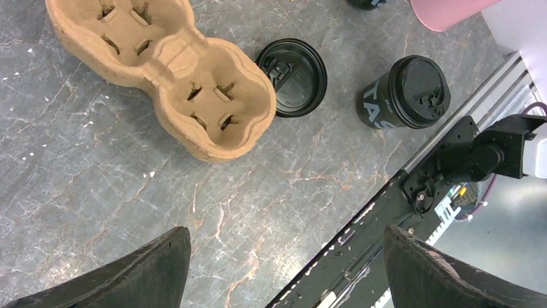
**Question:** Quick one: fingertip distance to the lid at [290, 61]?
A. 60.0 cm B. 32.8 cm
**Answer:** B

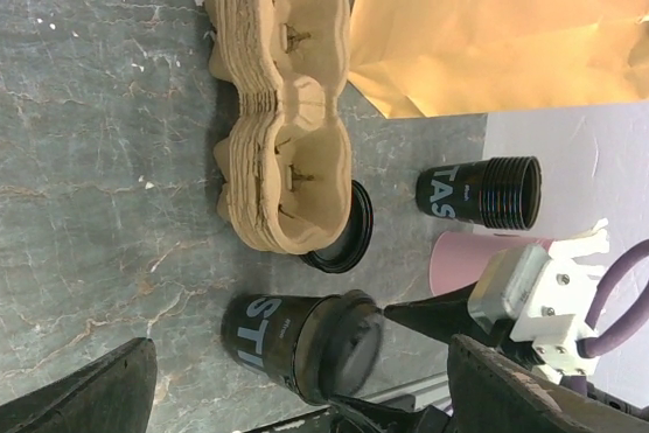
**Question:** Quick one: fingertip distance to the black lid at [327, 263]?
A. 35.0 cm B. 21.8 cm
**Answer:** A

